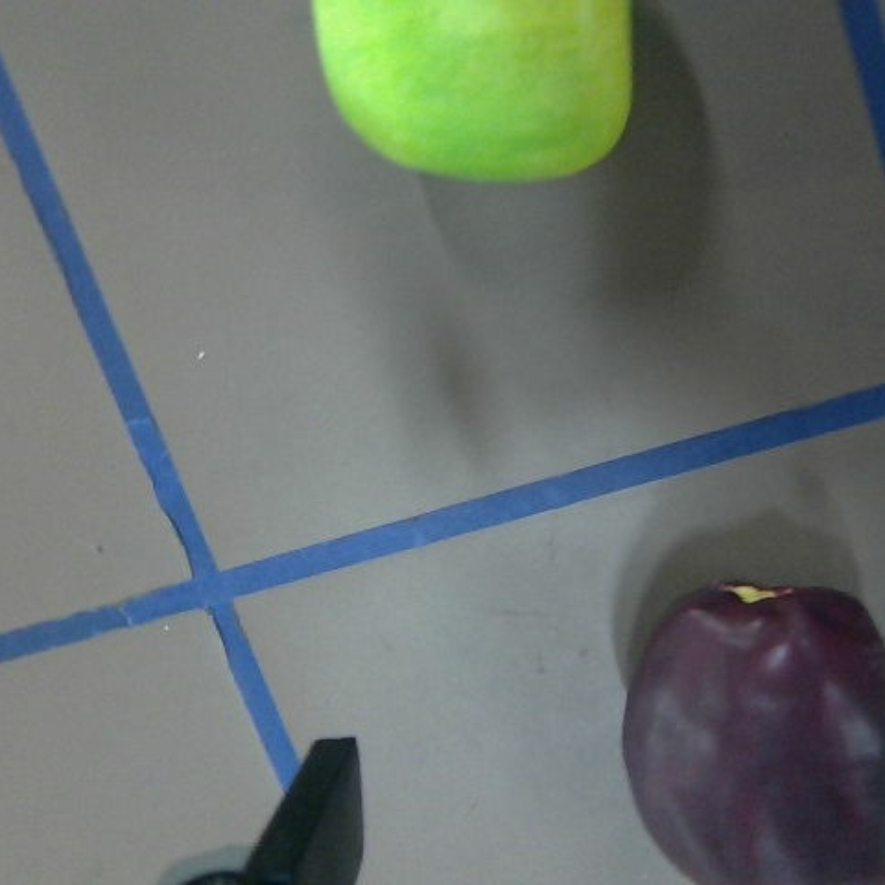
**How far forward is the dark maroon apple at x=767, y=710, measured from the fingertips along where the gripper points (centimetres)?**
4.5 centimetres

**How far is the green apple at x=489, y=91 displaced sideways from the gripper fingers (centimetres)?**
2.4 centimetres left

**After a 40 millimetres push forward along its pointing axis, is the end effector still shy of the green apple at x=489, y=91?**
No

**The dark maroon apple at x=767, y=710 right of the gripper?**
Yes

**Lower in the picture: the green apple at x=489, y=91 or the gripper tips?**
The gripper tips

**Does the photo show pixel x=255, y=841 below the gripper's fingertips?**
Yes

